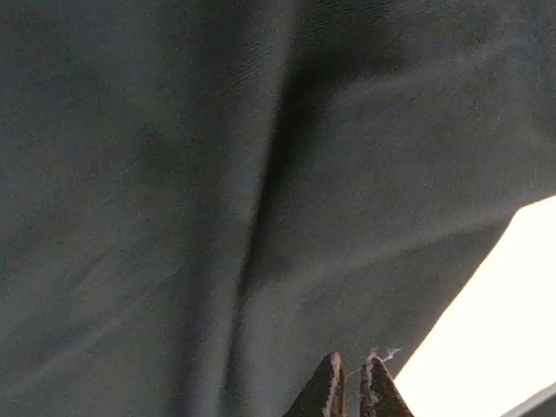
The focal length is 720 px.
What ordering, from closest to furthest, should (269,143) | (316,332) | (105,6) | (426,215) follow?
(105,6)
(269,143)
(426,215)
(316,332)

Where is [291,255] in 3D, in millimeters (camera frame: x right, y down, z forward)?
(4, 12, 183)

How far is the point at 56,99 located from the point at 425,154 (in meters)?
0.09

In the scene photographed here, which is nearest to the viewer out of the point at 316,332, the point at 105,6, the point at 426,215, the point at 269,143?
the point at 105,6

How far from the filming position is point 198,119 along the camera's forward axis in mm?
155

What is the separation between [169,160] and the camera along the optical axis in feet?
0.52

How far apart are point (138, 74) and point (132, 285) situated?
0.181 feet

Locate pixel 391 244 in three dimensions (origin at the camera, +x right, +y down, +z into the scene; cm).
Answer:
(3.1, 1.0, 19.1)

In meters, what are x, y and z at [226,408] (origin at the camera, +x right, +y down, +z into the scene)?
(-0.016, 0.061, 0.217)

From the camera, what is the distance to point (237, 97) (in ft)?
0.51

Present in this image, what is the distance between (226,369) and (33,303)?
0.191ft

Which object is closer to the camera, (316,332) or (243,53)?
(243,53)

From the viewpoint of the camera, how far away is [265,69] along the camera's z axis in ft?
0.50

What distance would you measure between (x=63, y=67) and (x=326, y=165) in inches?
2.41

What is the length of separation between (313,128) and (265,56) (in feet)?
0.07

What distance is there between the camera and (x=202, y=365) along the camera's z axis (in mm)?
201

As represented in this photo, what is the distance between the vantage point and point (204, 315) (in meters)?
0.19

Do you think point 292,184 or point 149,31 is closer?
point 149,31

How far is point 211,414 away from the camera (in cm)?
21.5

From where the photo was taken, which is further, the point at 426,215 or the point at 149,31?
the point at 426,215

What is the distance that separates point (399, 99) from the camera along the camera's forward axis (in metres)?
0.17

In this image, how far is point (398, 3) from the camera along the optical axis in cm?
15.3

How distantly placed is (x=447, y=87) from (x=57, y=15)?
0.09 metres
